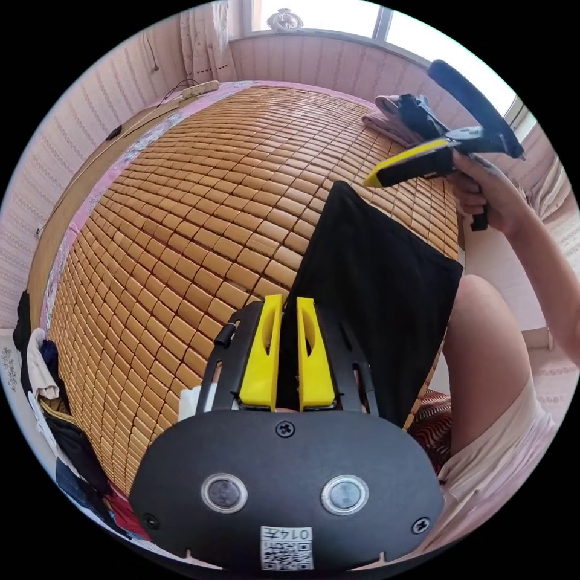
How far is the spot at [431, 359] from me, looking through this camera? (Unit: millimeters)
That's 182 mm.
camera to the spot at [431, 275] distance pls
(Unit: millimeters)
Close to 202 mm.
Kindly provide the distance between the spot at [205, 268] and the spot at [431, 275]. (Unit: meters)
Straight line: 0.319 m.
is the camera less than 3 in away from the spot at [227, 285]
no
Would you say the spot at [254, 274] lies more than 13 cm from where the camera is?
yes
